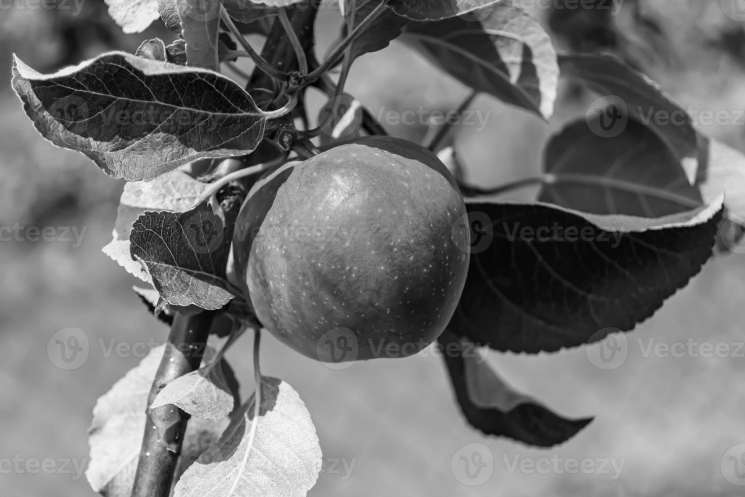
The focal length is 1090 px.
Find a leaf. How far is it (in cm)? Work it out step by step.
Position in the image: (573, 273)
Endpoints: (462, 295), (712, 244)
Size in pixels = sqrt((712 - 462)^2 + (295 - 244)^2) = 255 px
True size: about 8.9 cm
Depth = focal length * true size / size in pixels = 1090 * 8.9 / 255 = 38.0 cm
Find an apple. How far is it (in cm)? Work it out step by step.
Position in the image: (355, 250)
Endpoints: (245, 288), (464, 210)
Size in pixels = sqrt((464 - 245)^2 + (288 - 210)^2) = 232 px
True size: about 6.5 cm
Depth = focal length * true size / size in pixels = 1090 * 6.5 / 232 = 30.5 cm
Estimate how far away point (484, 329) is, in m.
0.403
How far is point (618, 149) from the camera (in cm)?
47.2
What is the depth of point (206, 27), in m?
0.301
